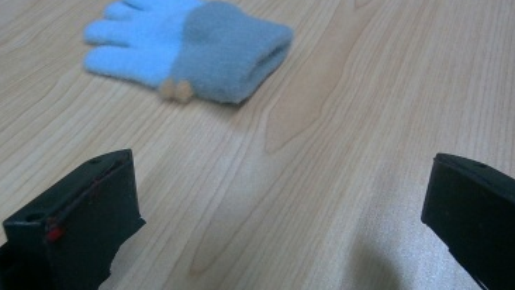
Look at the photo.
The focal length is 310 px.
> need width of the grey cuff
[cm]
approx. 5.3 centimetres
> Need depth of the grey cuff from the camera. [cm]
approx. 15.5 centimetres
